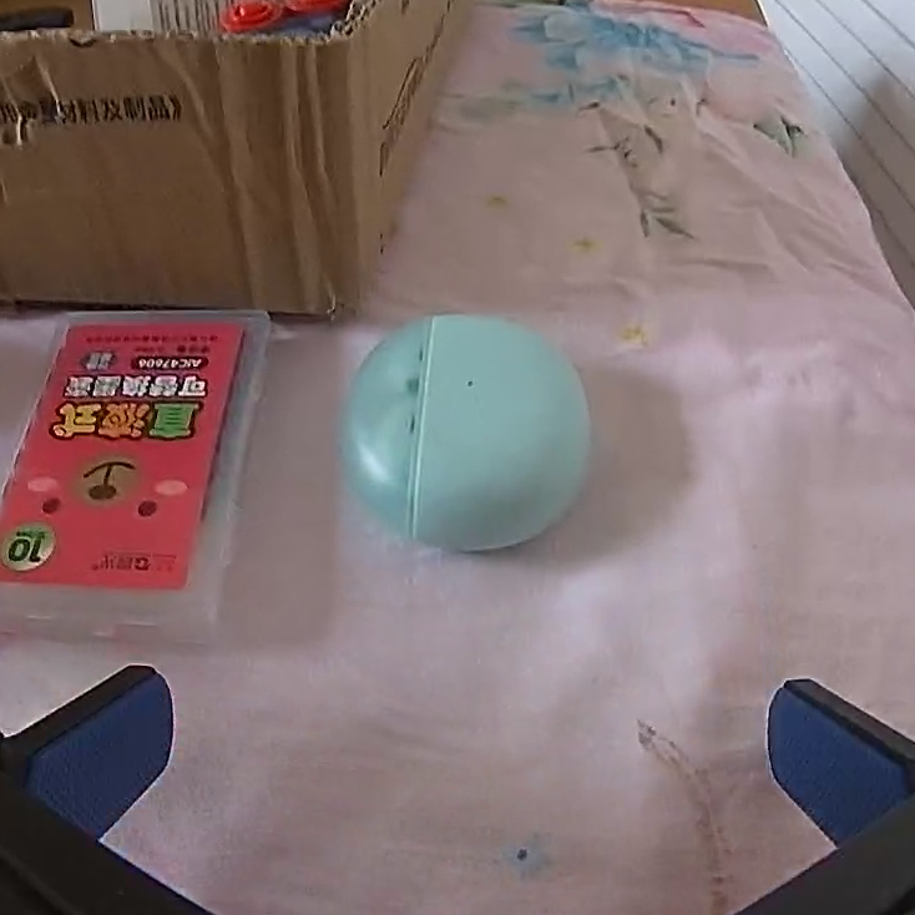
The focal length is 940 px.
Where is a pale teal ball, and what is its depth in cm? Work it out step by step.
Location: (466, 413)
Edge pixels: (340, 433), (590, 433)
Span in the image = 590 − 340 = 250 px
Real span ≈ 5.2 cm
Distance from the camera = focal length × real span / span in the image = 940 × 5.2 / 250 = 19.6 cm
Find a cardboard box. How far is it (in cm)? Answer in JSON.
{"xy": [147, 171], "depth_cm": 19.2}
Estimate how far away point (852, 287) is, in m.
0.245
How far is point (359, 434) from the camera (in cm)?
19.1
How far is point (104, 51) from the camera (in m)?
0.170
